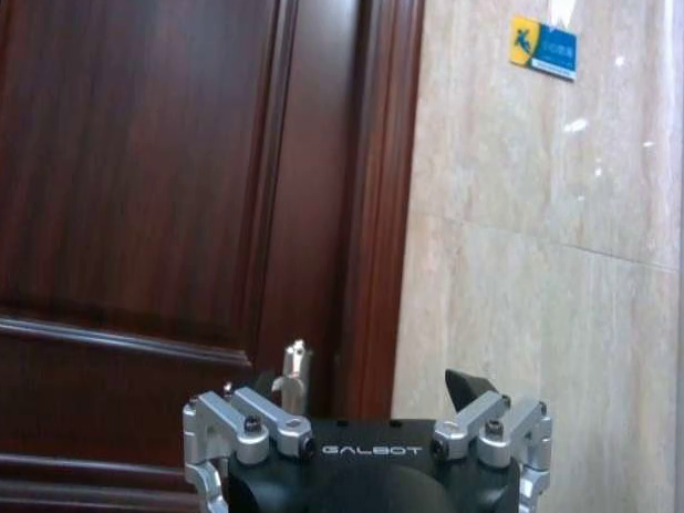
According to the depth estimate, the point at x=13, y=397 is 48.1 centimetres from the camera.
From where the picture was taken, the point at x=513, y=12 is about 56.5 centimetres away.
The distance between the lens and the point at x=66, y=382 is 49.3 centimetres.
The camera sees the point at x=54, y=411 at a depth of 48.8 centimetres.
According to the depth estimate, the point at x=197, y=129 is 55.6 centimetres from the camera.
